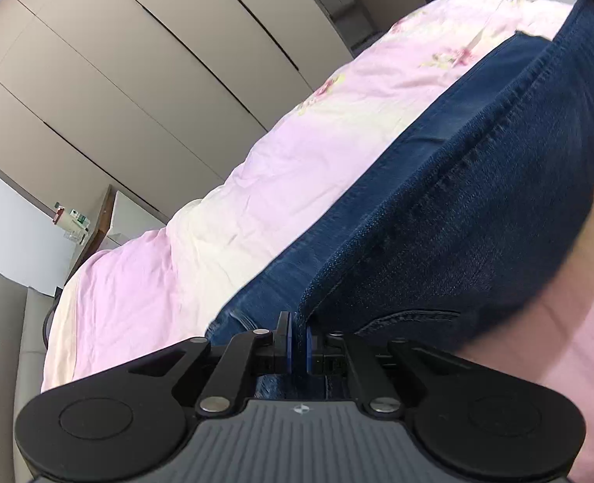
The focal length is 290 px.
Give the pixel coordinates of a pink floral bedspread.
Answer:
(151,302)

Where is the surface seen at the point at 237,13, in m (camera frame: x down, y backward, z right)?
(-1.282, -1.219, -0.337)

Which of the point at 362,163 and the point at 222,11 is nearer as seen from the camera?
the point at 362,163

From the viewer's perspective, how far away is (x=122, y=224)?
1198 millimetres

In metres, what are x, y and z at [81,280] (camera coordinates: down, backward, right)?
(0.108, -0.659, -0.626)

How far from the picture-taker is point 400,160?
0.393m

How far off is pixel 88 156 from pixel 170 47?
2.506 feet

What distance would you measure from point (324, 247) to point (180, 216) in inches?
18.96

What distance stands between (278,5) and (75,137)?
54.63 inches

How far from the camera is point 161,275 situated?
2.059 ft

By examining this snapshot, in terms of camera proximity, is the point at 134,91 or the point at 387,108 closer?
the point at 387,108

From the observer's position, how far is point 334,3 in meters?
3.072

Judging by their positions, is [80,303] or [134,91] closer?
[80,303]

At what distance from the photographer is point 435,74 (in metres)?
0.447

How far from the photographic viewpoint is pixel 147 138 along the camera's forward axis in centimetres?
140.7

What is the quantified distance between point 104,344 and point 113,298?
125mm

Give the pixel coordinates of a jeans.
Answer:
(474, 232)

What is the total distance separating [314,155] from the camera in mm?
533

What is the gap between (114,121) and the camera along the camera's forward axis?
1.265 metres
